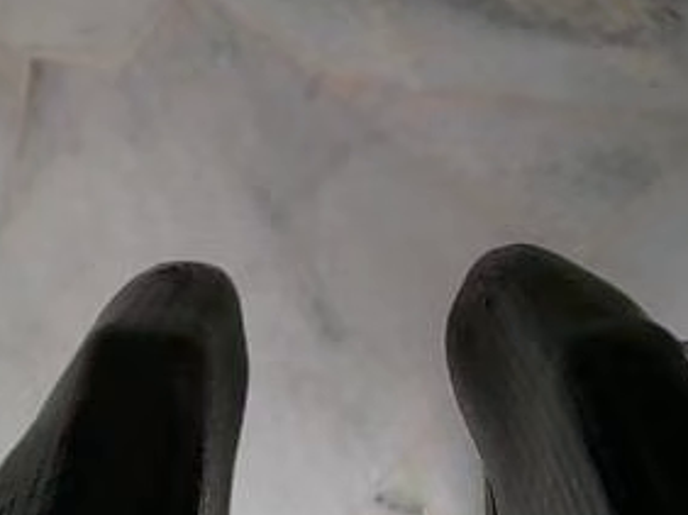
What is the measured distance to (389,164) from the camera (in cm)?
67.8

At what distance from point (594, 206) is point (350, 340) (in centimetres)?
18.8

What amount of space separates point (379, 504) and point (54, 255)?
0.947 feet

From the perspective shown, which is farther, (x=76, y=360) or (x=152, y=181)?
(x=152, y=181)

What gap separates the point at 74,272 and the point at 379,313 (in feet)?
0.723

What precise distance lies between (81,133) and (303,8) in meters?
0.183

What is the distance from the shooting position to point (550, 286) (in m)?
0.088

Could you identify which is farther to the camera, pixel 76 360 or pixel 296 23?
pixel 296 23

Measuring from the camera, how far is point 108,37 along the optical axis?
693 mm

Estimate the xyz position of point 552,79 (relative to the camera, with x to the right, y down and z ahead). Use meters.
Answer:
(0.141, -0.121, 0.669)

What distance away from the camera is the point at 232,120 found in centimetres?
68.6

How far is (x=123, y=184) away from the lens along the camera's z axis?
0.692 meters

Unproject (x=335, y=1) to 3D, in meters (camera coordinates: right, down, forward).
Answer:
(-0.006, -0.180, 0.680)

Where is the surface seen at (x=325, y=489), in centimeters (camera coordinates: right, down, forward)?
(-1.3, 15.9, 68.3)

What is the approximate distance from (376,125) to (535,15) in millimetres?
130

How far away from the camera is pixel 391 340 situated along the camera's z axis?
0.679 m

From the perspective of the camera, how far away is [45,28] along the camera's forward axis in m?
0.698

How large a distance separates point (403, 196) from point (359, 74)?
0.296 ft

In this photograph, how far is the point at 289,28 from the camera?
68.3cm

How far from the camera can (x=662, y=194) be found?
0.665m

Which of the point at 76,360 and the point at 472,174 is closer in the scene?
the point at 76,360
